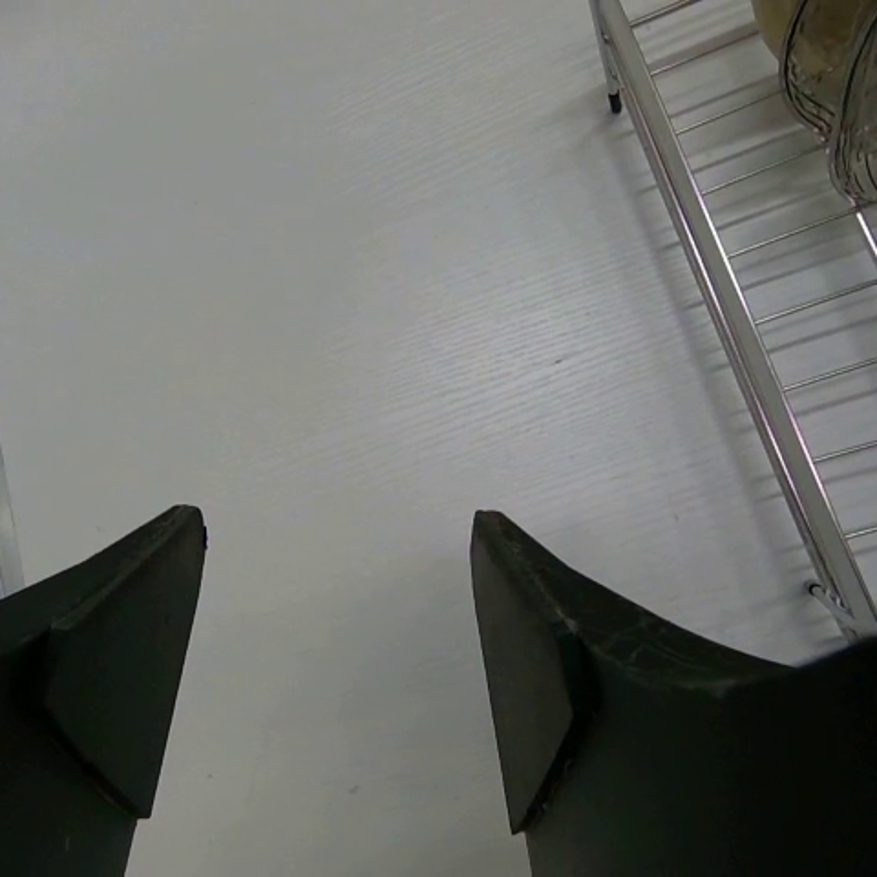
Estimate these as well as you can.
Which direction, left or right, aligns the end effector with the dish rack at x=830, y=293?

Right

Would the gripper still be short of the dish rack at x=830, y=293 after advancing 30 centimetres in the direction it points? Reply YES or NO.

NO

